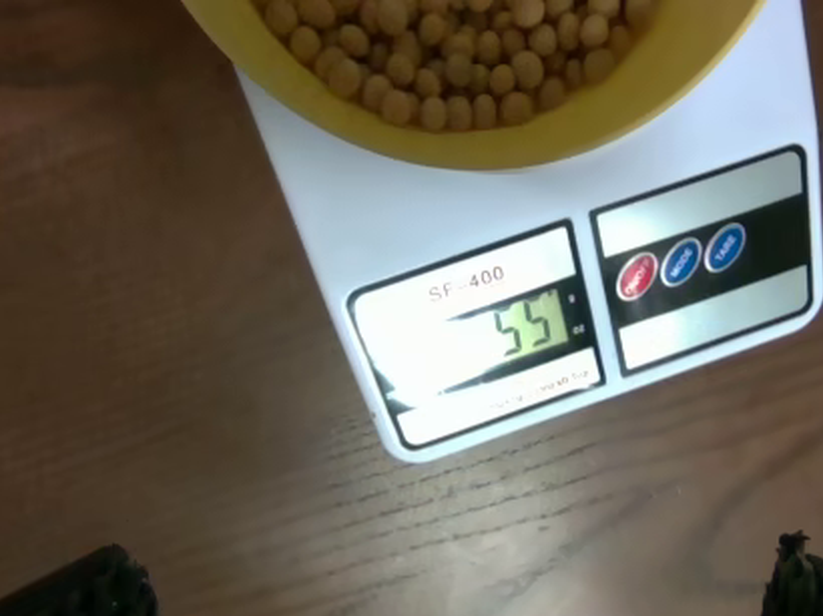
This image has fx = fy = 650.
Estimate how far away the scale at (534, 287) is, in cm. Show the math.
True size ≈ 15.3 cm
Edge pixels: (314, 271), (820, 198)
Size in the image = √((820 - 314)² + (271 - 198)²) = 511 px
Distance = focal length · true size / size in the image = 650 · 15.3 / 511 = 19.5 cm
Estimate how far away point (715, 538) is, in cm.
25.2
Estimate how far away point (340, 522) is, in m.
0.227
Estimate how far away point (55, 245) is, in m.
0.189
